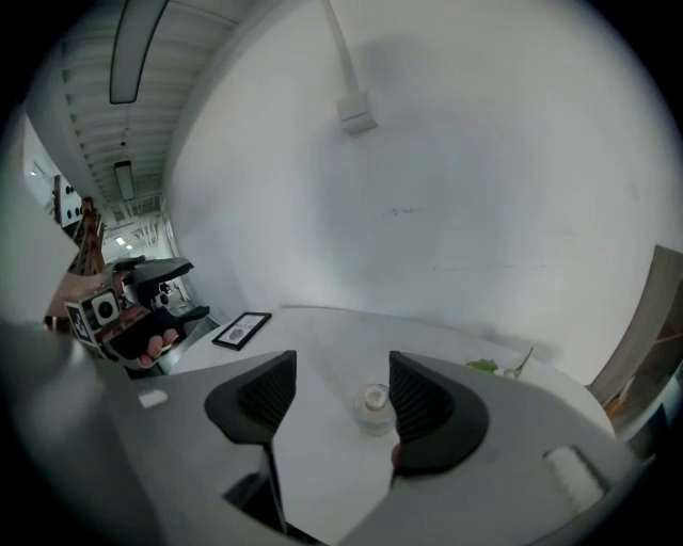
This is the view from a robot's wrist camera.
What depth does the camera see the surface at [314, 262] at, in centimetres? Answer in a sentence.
Its depth is about 57.1 centimeters.
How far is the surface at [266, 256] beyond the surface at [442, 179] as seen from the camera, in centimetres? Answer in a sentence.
The surface at [266, 256] is farther by 41.6 centimeters.
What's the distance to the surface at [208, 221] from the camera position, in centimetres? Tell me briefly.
About 95.2 centimeters.
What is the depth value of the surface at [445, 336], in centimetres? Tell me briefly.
Around 36.1 centimeters.
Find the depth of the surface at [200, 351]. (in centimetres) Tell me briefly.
Close to 44.4 centimeters.
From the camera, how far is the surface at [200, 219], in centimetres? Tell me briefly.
About 103.8 centimeters.
